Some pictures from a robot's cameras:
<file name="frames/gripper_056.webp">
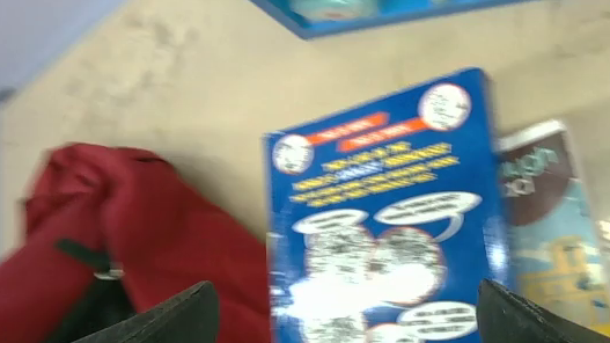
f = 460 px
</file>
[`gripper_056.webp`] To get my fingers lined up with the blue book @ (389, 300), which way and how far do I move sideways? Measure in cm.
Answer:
right 2.1 centimetres
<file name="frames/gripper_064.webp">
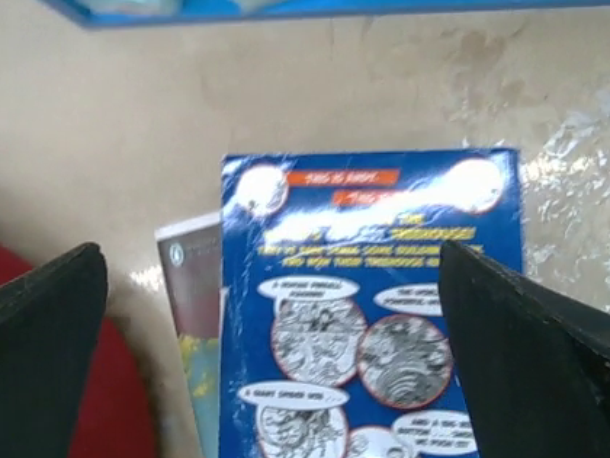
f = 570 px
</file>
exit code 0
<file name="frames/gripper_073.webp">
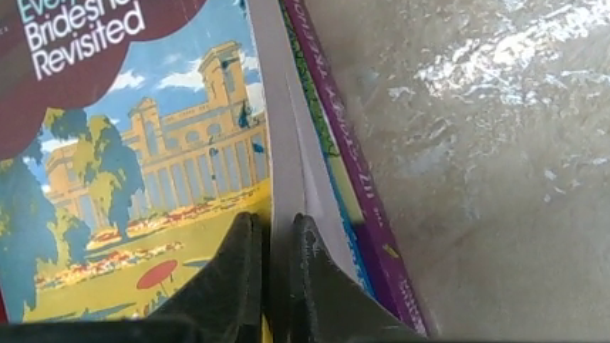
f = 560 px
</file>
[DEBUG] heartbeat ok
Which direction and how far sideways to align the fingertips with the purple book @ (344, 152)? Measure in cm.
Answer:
right 2.3 centimetres
